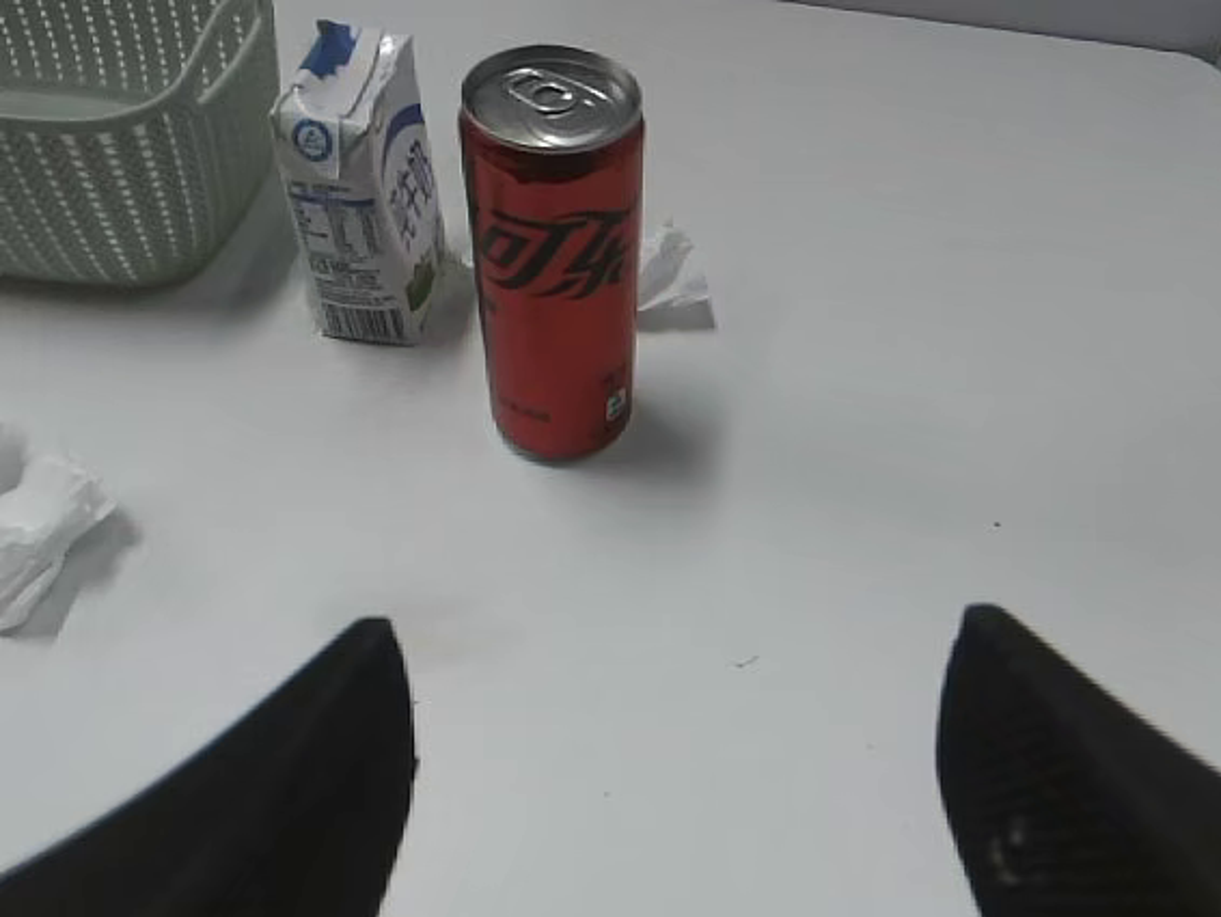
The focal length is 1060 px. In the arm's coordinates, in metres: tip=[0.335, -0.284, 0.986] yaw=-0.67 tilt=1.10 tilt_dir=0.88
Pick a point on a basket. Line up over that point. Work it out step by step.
Basket: pixel (119, 134)
Where the gripper would land: below the picture
Error right in the picture ≈ -0.185 m
Error up in the picture ≈ 0.272 m
Picture right, in the arm's axes = (cos(yaw), sin(yaw)) = (cos(-0.67), sin(-0.67)) = (0.784, -0.621)
Picture up, in the arm's axes = (-sin(yaw), cos(yaw)) = (0.621, 0.784)
Move = error right · picture right + error up · picture up = -0.185 · (0.784, -0.621) + 0.272 · (0.621, 0.784) = (0.024, 0.328) m
New position = tip + move = (0.335, -0.284) + (0.024, 0.328) = (0.359, 0.044) m
Distance to move = √(0.024² + 0.328²) = 0.329 m
Lined up already (within 0.02 m)? 0.329 ≥ 0.02, so no
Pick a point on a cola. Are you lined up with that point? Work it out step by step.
Cola: pixel (557, 253)
Where the gripper would land: below the picture
Error right in the picture ≈ -0.031 m
Error up in the picture ≈ 0.205 m
Picture right, in the arm's axes = (cos(yaw), sin(yaw)) = (cos(-0.67), sin(-0.67)) = (0.784, -0.621)
Picture up, in the arm's axes = (-sin(yaw), cos(yaw)) = (0.621, 0.784)
Move = error right · picture right + error up · picture up = -0.031 · (0.784, -0.621) + 0.205 · (0.621, 0.784) = (0.103, 0.180) m
New position = tip + move = (0.335, -0.284) + (0.103, 0.180) = (0.438, -0.104) m
Distance to move = √(0.103² + 0.180²) = 0.207 m
Lined up (within 0.02 m)? 0.207 ≥ 0.02, so no
